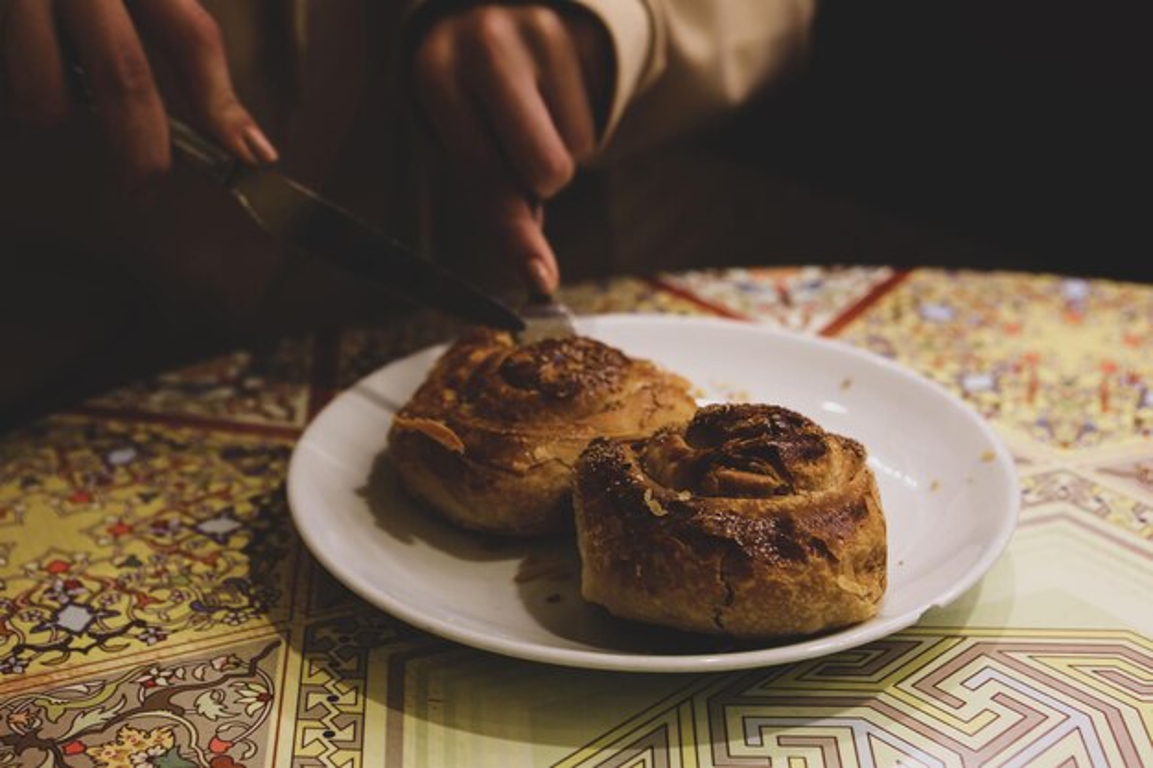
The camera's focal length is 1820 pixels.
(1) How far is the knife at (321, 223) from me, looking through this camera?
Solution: That's 22.2 inches.
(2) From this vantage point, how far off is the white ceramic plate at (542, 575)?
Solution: Looks like 19.9 inches.
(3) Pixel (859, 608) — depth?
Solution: 18.0 inches.
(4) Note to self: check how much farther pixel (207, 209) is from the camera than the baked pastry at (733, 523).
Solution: My estimate is 9.5 inches.
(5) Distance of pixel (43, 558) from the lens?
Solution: Roughly 20.7 inches from the viewpoint.
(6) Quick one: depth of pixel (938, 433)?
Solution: I'd say 22.0 inches.
